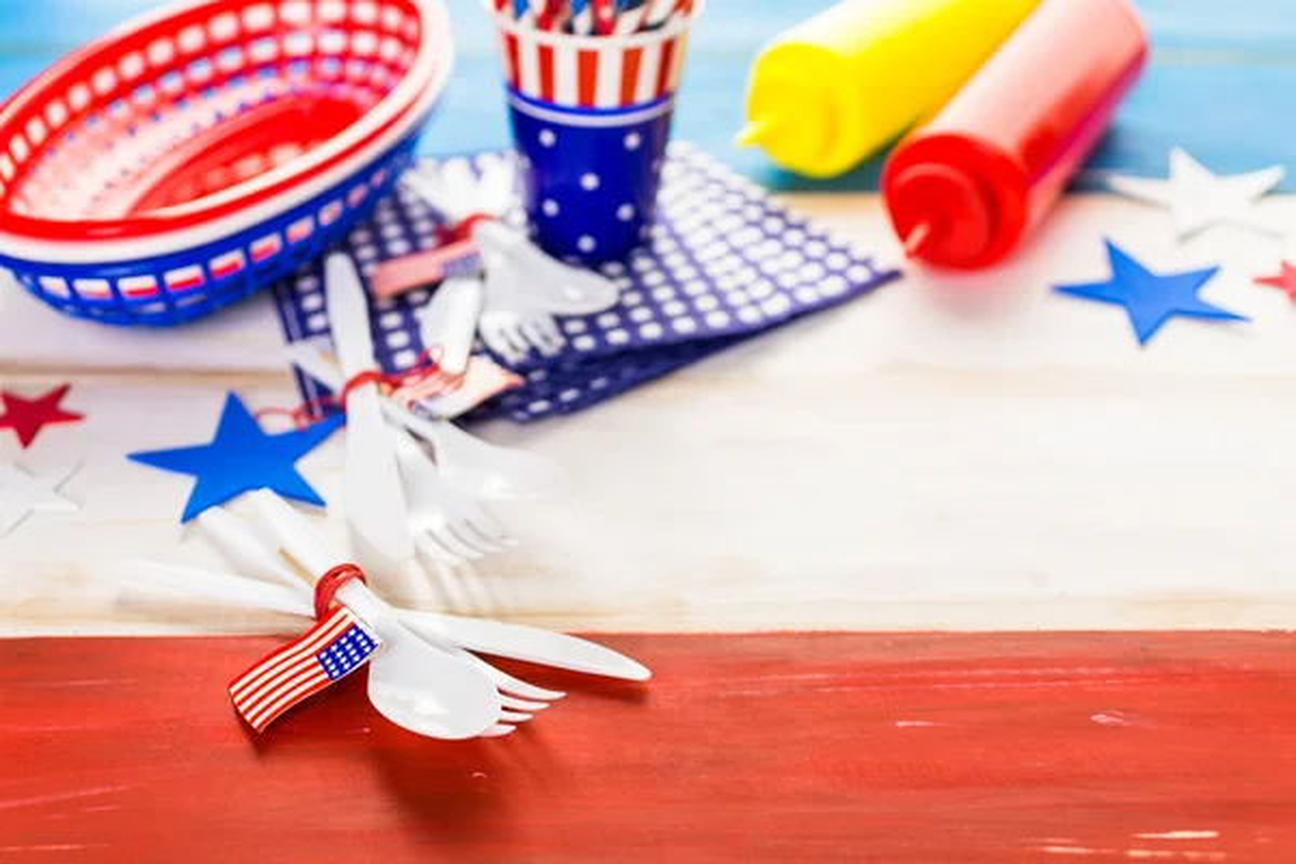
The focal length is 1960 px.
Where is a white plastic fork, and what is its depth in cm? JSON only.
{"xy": [286, 577], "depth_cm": 57.3}
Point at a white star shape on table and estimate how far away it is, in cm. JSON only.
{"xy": [1206, 195], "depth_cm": 74.7}
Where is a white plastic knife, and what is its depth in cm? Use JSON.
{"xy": [415, 621], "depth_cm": 56.0}
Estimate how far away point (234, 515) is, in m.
0.598
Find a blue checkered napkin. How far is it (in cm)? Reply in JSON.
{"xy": [662, 286], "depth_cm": 68.9}
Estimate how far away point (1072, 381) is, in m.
0.658
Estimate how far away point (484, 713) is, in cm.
53.3
